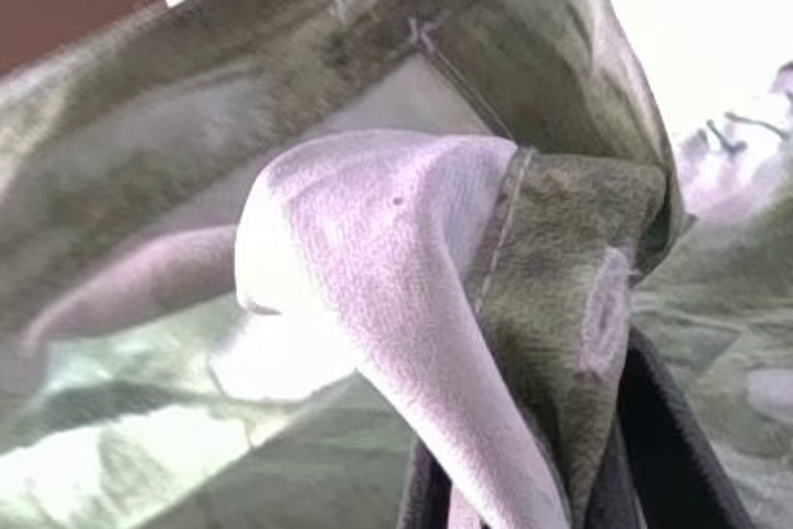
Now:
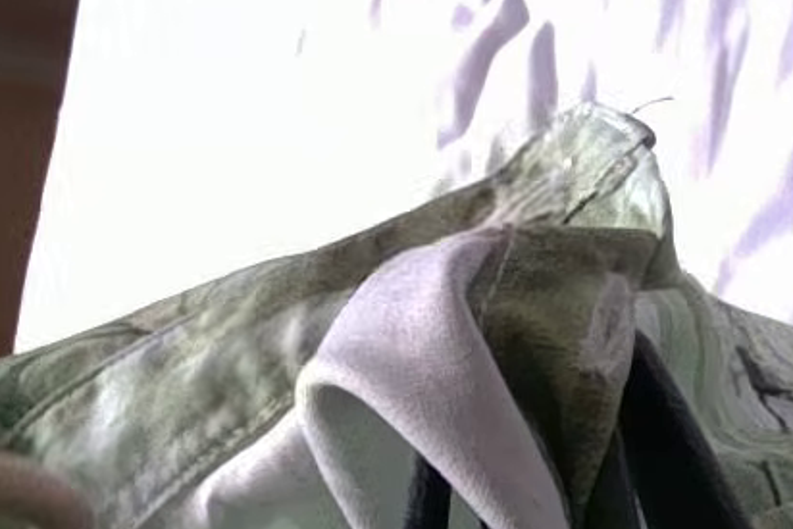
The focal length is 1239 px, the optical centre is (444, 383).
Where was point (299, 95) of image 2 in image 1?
out of view
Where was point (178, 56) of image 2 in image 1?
out of view
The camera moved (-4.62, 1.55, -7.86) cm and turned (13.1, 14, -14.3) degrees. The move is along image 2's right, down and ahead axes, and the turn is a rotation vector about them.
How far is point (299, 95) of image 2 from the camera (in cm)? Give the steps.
Same point in image 1: out of view, so can't triangulate
Depth by eye: about 62.4 cm
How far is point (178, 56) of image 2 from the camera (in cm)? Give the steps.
Same point in image 1: out of view, so can't triangulate
Depth by eye: about 71.0 cm
